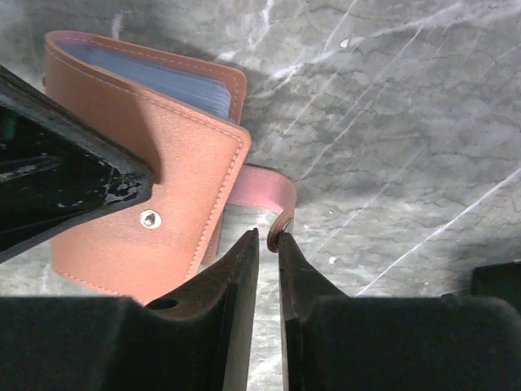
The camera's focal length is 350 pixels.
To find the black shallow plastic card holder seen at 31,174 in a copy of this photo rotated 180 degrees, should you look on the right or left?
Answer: Right
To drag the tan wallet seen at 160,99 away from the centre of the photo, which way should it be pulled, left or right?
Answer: Left
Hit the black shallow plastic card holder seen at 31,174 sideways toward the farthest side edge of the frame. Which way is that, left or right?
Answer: Right
